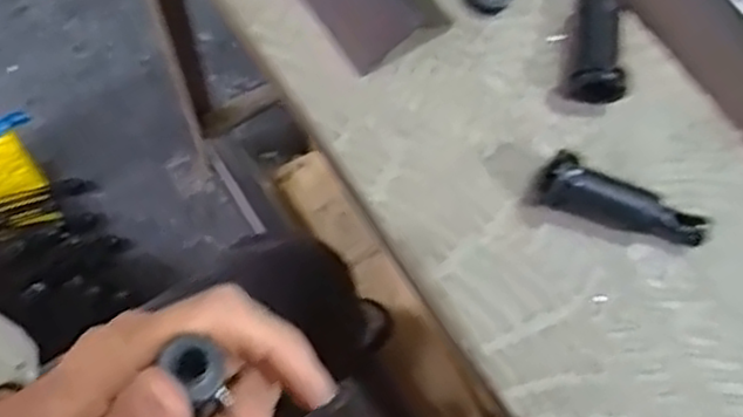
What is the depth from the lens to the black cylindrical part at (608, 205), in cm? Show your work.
Edge pixels: (537, 174), (710, 228)
Actual size across the line of sight ≈ 7.3 cm
Size in the image = √((710 - 537)² + (228 - 174)²) = 181 px
Focal length ≈ 800 px
Depth = focal length × actual size / size in the image = 800 × 7.3 / 181 = 32.3 cm
